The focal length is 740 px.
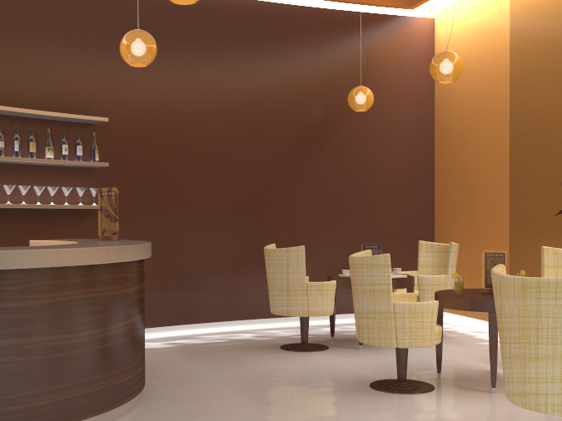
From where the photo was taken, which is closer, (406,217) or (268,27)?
(268,27)

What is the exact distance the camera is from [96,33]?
7491 millimetres

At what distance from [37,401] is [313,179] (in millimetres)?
5398

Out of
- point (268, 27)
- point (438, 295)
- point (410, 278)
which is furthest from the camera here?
point (268, 27)

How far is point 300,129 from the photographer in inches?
348

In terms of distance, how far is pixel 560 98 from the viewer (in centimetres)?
733

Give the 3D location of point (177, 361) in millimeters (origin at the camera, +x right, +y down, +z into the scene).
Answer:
(-918, 1344, 6490)

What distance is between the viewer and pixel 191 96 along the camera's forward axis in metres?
8.18

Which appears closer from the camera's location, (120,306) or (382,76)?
(120,306)

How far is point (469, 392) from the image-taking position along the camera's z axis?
5.38 metres

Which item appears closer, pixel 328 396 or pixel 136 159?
pixel 328 396

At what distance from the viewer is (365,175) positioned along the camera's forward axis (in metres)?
9.17

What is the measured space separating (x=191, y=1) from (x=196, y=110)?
154 inches

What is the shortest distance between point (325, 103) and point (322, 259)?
6.16 ft

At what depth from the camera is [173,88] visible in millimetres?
8049

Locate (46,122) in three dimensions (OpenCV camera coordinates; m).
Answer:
(-2.27, -0.85, 7.08)

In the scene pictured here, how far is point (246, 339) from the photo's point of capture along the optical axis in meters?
7.74

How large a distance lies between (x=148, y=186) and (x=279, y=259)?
5.98ft

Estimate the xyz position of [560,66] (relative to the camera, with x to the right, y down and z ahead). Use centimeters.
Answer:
(270, -139, 734)

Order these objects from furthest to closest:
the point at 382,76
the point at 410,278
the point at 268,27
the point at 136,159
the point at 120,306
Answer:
1. the point at 382,76
2. the point at 268,27
3. the point at 136,159
4. the point at 410,278
5. the point at 120,306

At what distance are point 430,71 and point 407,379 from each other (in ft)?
9.23

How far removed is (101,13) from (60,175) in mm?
1737

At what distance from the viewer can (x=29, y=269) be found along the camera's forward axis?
3975 mm
